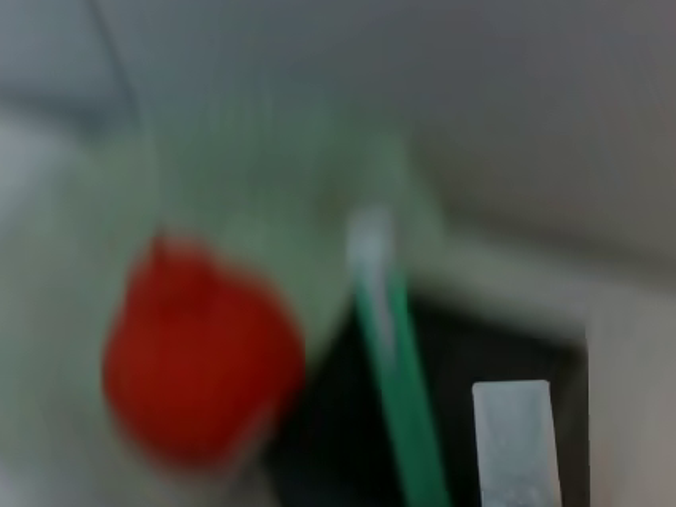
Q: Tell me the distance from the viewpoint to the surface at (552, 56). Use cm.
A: 40.1 centimeters
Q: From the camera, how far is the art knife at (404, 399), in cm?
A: 30.3 centimeters
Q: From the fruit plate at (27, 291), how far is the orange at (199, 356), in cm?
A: 11.3 centimeters
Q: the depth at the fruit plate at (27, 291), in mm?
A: 438 millimeters
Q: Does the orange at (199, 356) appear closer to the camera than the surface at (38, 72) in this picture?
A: Yes
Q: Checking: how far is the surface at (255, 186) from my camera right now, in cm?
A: 48.9 centimeters
